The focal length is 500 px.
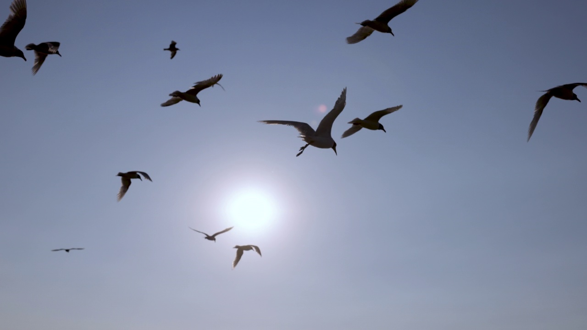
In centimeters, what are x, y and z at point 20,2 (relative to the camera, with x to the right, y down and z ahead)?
(-942, -559, 1730)

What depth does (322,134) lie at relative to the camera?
18.2 meters

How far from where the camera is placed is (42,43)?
19984mm

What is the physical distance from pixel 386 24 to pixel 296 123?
5525 mm

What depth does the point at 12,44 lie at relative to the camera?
17.5 m

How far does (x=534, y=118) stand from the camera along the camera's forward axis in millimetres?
17516

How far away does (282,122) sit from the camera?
16.5m

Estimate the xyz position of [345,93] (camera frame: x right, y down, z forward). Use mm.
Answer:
(1884, -2604, 18312)

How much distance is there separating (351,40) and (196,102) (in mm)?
6530

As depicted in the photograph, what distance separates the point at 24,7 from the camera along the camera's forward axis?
57.0ft

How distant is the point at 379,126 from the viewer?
63.9ft

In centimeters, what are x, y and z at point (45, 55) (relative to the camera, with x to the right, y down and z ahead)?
(-998, -441, 2020)

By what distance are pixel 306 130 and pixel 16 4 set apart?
10863 mm

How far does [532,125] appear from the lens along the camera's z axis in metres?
17.3

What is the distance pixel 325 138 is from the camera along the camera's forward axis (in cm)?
1809
